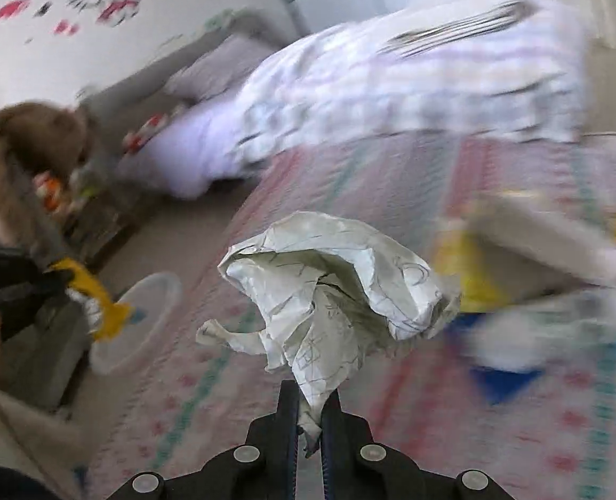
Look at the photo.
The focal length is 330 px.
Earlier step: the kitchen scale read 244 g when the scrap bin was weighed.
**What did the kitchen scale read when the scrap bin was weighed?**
244 g

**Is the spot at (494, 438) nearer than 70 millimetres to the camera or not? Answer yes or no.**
No.

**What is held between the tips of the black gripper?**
A crumpled piece of paper

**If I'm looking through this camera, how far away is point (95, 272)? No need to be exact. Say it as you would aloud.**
One thousand five hundred seventy-eight millimetres.

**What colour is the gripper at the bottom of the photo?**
The gripper is black.

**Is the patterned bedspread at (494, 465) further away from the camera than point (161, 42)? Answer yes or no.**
No.

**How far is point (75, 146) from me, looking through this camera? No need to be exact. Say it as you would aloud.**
Nine hundred nineteen millimetres.

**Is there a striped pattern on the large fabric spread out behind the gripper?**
Yes, it is striped

